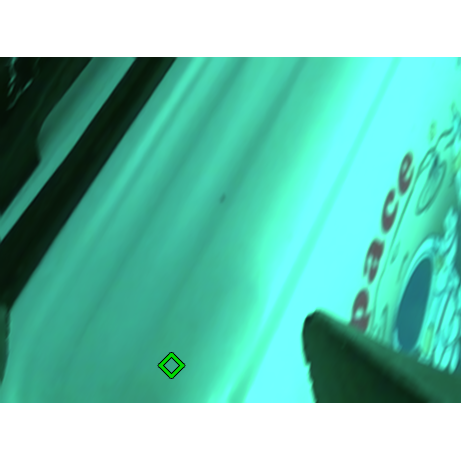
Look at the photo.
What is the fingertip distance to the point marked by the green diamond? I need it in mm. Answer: Roughly 29 millimetres.
